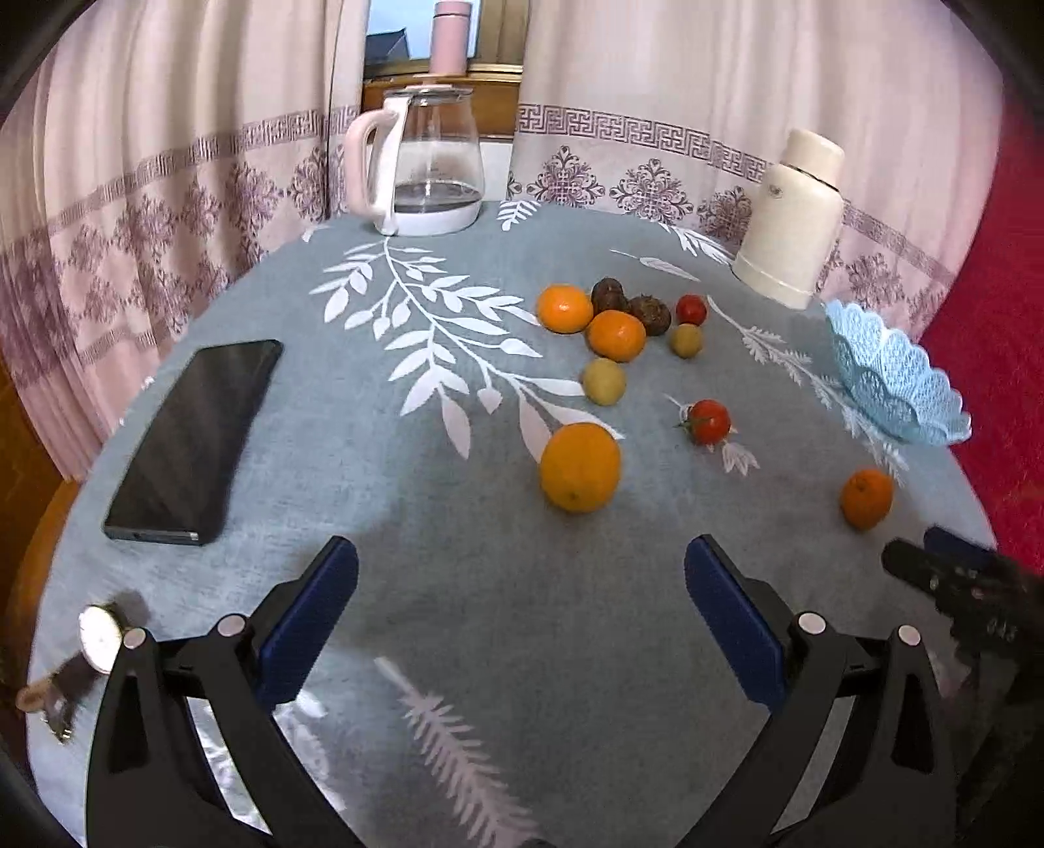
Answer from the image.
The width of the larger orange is 3.7cm.
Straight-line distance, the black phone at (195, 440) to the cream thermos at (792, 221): 61.4cm.
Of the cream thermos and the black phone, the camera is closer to the black phone.
